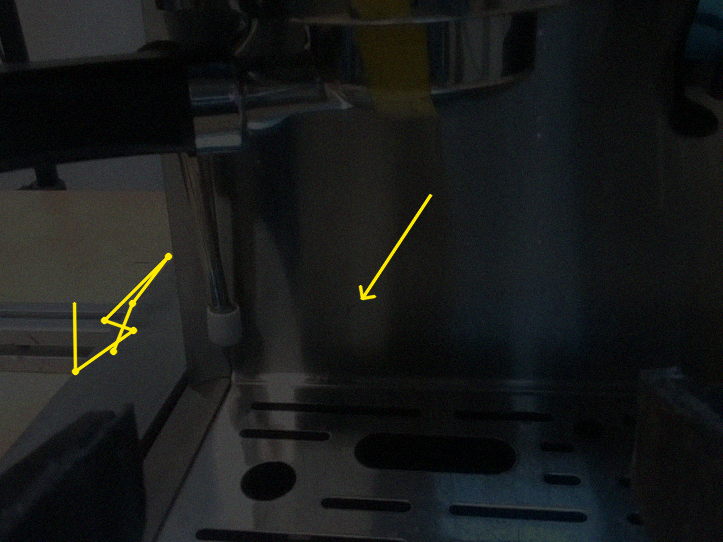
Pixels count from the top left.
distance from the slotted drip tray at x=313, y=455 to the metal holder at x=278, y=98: 12.7 centimeters
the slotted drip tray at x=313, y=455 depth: 25.9 centimeters
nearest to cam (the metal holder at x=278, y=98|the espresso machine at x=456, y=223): the metal holder
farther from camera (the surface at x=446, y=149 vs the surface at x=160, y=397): the surface at x=160, y=397
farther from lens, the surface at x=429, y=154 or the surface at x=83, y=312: the surface at x=83, y=312
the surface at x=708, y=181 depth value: 24.4 centimeters
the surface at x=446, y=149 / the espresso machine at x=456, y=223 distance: 2.8 centimeters
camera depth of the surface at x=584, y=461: 24.8 centimeters
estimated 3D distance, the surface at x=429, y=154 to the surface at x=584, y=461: 11.8 centimeters
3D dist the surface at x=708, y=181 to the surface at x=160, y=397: 22.5 centimeters
